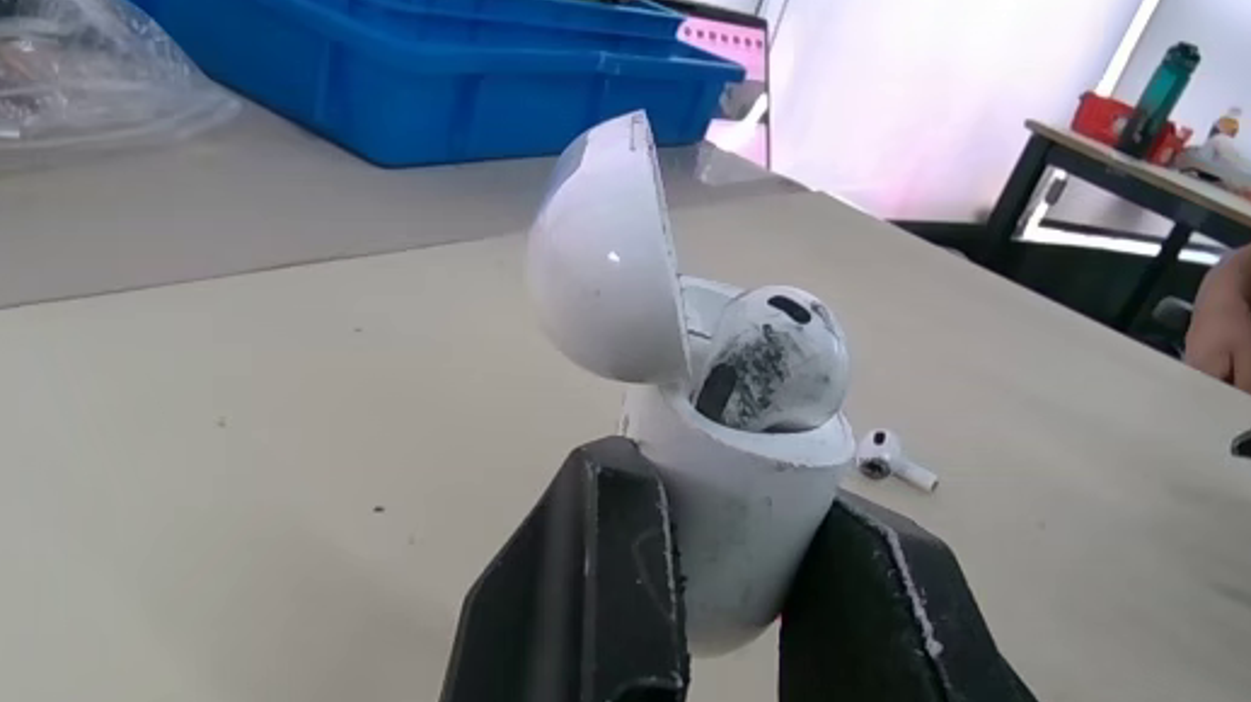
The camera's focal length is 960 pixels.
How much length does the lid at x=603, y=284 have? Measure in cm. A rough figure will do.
The longest measurement of the lid at x=603, y=284 is around 2 cm.
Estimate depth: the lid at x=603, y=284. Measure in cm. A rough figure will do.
Seen from the camera, the lid at x=603, y=284 lies at a depth of 7 cm.
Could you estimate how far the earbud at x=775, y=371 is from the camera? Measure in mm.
From the lens, the earbud at x=775, y=371 is about 79 mm away.
